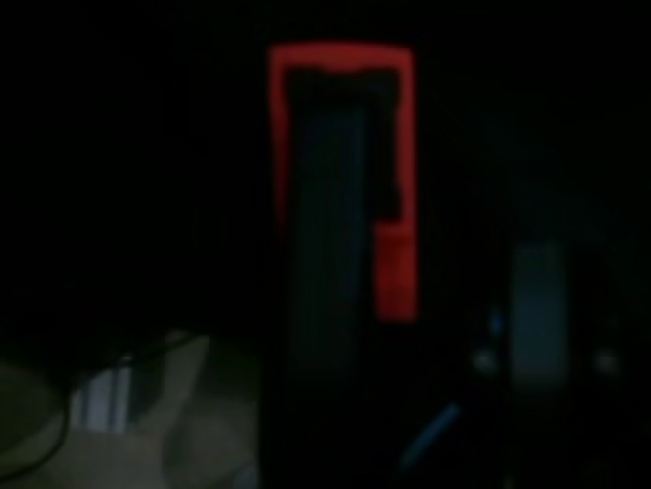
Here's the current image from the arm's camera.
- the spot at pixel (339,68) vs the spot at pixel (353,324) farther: The spot at pixel (339,68).
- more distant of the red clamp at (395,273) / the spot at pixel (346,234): The red clamp at (395,273).
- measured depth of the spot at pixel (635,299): 151 millimetres.
